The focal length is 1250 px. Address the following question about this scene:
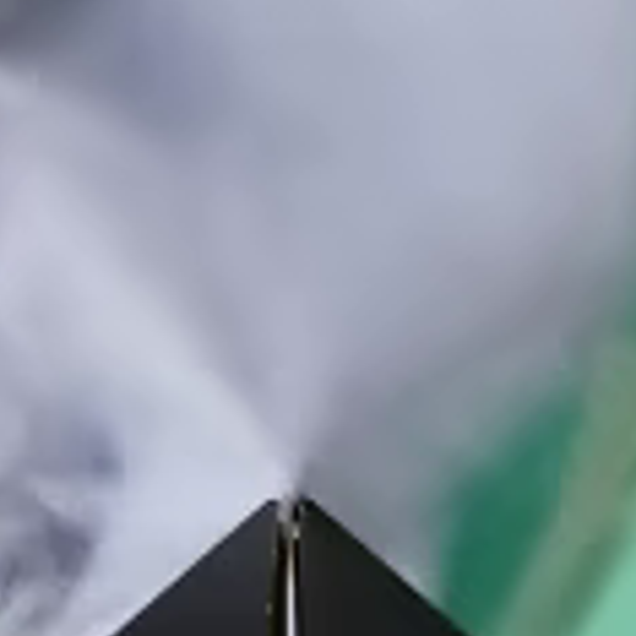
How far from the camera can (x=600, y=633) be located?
21.2 cm

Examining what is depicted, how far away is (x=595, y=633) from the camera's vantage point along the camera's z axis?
8.36 inches

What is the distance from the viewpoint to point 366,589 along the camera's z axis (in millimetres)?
136

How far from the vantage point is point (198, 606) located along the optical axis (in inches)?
5.14

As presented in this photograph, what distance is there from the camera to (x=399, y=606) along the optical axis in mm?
132

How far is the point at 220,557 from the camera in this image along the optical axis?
5.74 inches

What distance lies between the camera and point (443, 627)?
127 mm

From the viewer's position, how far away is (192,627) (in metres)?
0.12
